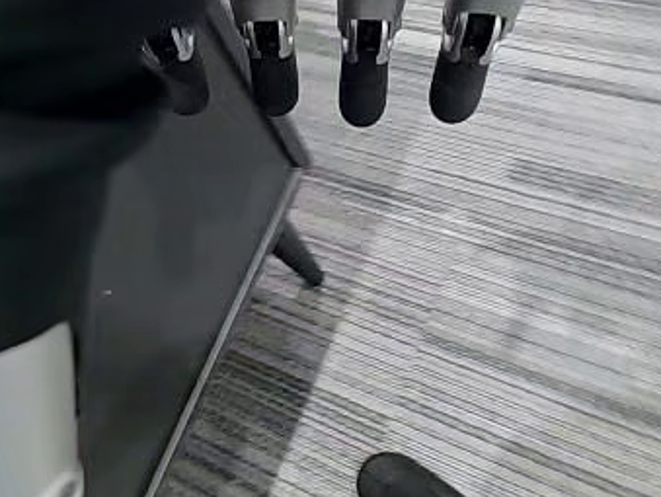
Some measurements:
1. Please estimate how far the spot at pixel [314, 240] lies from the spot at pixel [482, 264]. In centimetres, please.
19.2
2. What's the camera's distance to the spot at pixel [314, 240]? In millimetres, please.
718
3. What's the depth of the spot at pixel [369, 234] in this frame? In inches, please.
27.6
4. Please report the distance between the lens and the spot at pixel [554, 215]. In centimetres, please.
65.4
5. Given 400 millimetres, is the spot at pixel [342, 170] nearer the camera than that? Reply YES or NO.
NO
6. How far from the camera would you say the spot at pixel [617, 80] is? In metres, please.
0.690
